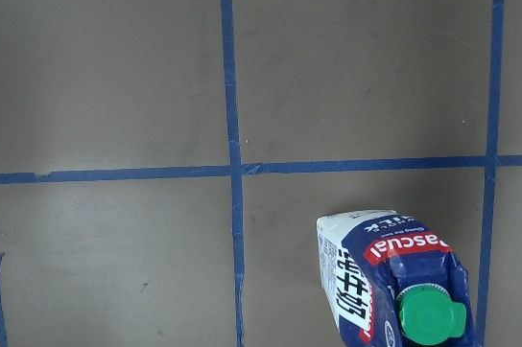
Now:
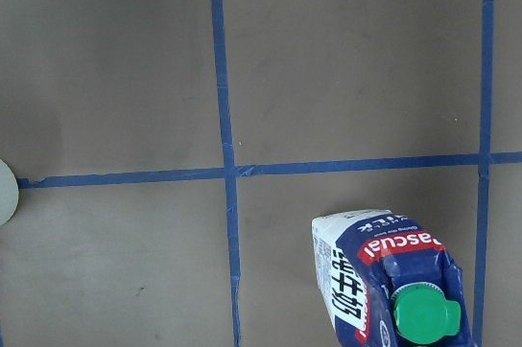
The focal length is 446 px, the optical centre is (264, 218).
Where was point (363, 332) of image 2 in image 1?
[367, 332]
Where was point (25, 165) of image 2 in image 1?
[32, 158]
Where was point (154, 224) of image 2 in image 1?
[159, 221]
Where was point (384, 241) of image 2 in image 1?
[390, 241]
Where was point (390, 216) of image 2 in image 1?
[396, 216]
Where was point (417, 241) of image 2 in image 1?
[424, 242]
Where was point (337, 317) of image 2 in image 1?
[341, 317]
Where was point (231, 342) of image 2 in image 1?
[234, 340]
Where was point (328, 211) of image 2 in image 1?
[333, 210]
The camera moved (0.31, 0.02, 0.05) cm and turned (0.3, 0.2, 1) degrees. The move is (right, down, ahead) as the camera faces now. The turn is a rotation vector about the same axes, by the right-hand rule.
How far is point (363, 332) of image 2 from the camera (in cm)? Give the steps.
Match in image 1: (367, 332)
Lens distortion: small
Without the rotation = (367, 332) rotated by (-0.3, -0.2, -1) degrees = (367, 333)
Disparity in x = 367 - 363 = 4 px, too small to triangulate
Depth ≈ 29.1 cm
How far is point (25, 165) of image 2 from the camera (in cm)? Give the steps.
Match in image 1: (32, 158)
Lens distortion: small
Without the rotation = (32, 158) rotated by (-0.3, -0.2, -1) degrees = (29, 164)
Disparity in x = 29 - 25 = 4 px, too small to triangulate
Depth ≈ 41.8 cm
